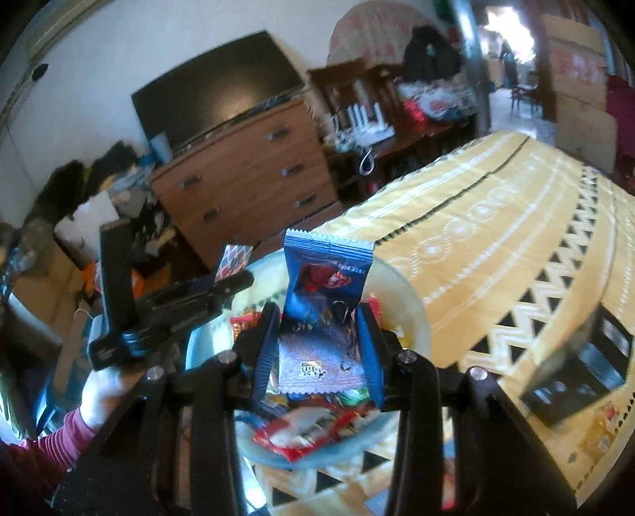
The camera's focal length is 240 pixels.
the blue snack packet seen at <324, 317> depth value - 0.10 metres
point <497, 262> vs point <347, 295> farther - point <497, 262>
point <322, 323>-point <173, 66> closer to camera - point <322, 323>
point <449, 292> z distance from camera - 0.40 metres
point <178, 182> depth (from camera) - 0.92 metres
point <208, 257> distance from viewpoint - 1.17 metres
point <497, 262> ↔ the blue snack packet seen at <324, 317> distance - 0.48 metres
distance from point <173, 66> to point <449, 292> - 1.62 metres
